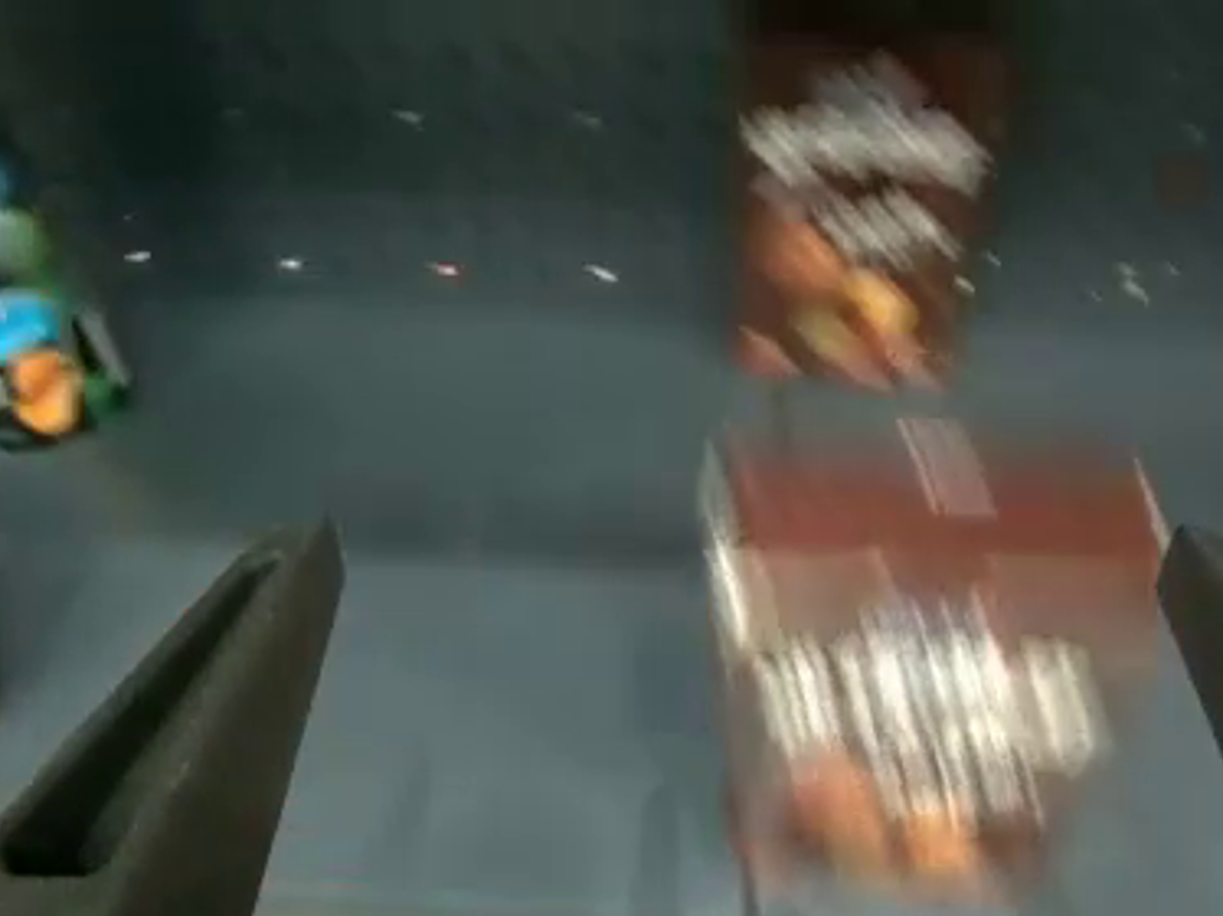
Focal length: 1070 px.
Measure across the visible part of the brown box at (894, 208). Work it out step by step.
True span ≈ 8.9 cm
Opposite edges: (747, 198), (979, 215)
Apparent span = √((979 - 747)² + (215 - 198)²) = 233 px
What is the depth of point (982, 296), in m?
0.486
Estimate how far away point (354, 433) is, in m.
0.453
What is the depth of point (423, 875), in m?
0.341
